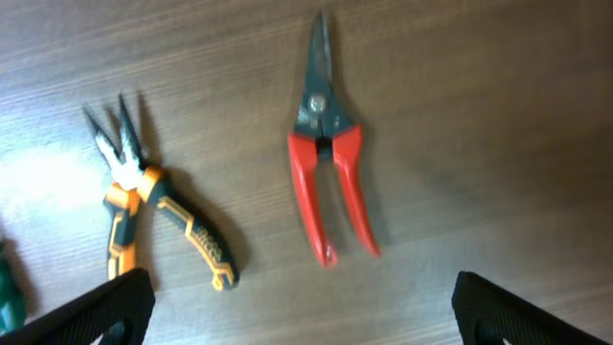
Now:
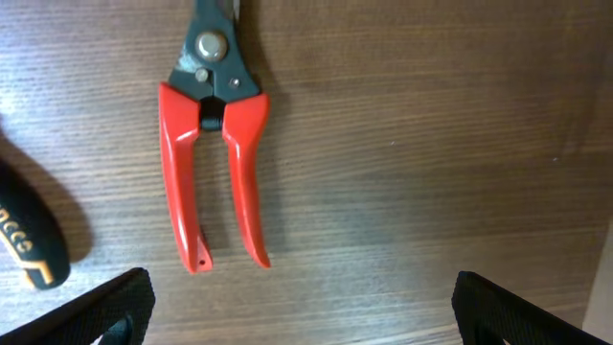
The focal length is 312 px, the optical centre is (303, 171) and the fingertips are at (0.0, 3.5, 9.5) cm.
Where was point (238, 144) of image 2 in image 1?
[345, 166]
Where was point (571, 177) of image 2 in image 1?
out of view
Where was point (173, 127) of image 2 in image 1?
[300, 162]
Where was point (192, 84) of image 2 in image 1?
[309, 131]
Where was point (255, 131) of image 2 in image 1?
[355, 155]
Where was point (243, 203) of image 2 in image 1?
[356, 208]
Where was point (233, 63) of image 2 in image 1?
[333, 111]
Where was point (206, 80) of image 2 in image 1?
[317, 127]
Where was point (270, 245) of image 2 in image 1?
[379, 241]
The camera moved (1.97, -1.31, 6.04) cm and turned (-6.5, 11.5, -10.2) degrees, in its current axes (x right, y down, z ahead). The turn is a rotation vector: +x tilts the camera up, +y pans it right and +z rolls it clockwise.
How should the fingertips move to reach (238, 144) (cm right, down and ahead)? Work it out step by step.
Same point in image 1: (345, 166)
Lens distortion: small
Without the rotation = (345, 166) rotated by (6.5, -11.5, 10.2) degrees = (286, 133)
Shift in x = 286 - 238 = 48 px
Pixels from centre = 286 - 303 = -17 px
Depth = (focal length * move right - pixels from centre * move ahead) / shift = (312 * 1.97 - (-17) * 6.04) / 48 = (614.64 - (-102.68)) / 48 = 717.32 / 48 = 14.9 cm
Right of the camera = (x - centre x) * depth / focal length = (238 - 303) * 14.9 / 312 = -3.1 cm
Down from the camera = (y - centre y) * depth / focal length = (144 - 171) * 14.9 / 312 = -1.3 cm
From the fingertips = (right, down, depth) - fingertips = (-3.1, -1.3, 14.9) - (0.0, 3.5, 9.5) = (-3.1, -4.8, 5.4) cm
Is that point where the fingertips would close? no
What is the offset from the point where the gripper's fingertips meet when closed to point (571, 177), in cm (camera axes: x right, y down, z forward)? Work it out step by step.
Same point in image 1: out of view, so can't triangulate
Depth ≈ 19.9 cm
Right of the camera ≈ 17.3 cm
Down from the camera ≈ 0.4 cm
From the fingertips = (right, down, depth) - fingertips = (17.3, 0.4, 19.9) - (0.0, 3.5, 9.5) = (17.3, -3.1, 10.4) cm
Is that point where the fingertips would close? no
